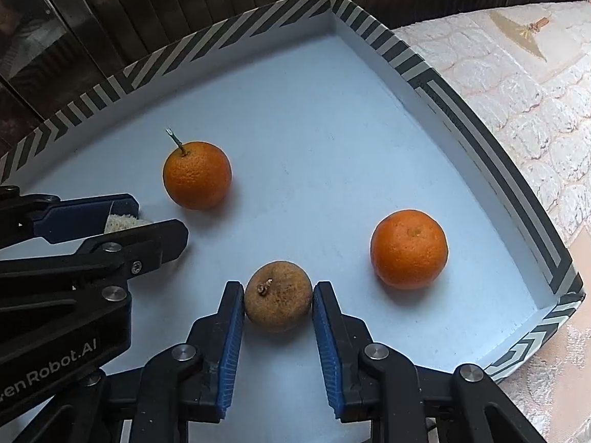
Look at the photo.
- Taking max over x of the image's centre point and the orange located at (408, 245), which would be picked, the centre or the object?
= the object
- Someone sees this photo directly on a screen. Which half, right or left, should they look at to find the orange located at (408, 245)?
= right
